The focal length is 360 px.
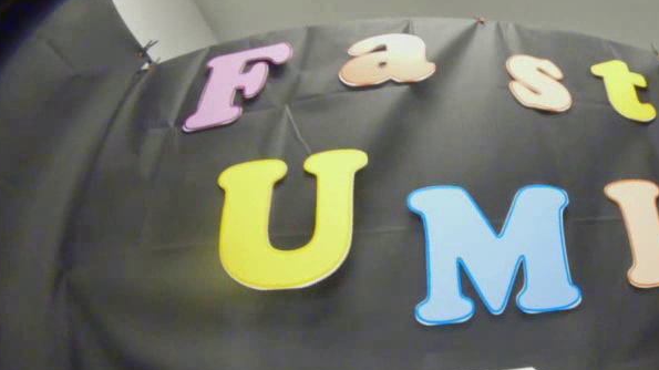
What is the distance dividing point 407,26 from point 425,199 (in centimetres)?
72.2

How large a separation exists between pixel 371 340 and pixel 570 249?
0.488 metres

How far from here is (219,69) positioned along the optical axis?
1106 millimetres

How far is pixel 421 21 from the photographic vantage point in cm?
106.5

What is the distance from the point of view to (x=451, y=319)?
0.603 metres

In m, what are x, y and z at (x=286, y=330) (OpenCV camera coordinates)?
(-0.100, 0.308, 0.641)

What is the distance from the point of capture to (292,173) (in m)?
0.820

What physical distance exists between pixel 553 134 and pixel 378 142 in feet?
1.470

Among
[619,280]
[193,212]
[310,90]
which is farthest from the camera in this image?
[310,90]

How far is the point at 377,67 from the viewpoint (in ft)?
3.180

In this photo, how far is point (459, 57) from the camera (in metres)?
0.956

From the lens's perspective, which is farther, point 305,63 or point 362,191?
point 305,63

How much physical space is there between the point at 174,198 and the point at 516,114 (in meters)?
0.888

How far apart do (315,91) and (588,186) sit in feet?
2.490

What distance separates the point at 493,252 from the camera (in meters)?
0.648

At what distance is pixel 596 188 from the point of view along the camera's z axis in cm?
68.5

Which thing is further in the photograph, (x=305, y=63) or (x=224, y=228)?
(x=305, y=63)

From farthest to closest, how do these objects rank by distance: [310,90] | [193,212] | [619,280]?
[310,90] > [193,212] > [619,280]

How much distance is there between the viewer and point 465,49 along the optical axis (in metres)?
0.973

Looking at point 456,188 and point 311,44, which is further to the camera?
point 311,44

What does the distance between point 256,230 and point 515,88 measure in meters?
0.783

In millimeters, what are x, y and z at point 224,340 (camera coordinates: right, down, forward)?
(-240, 329, 648)

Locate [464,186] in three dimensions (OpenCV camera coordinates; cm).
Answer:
(29.0, -0.1, 73.4)
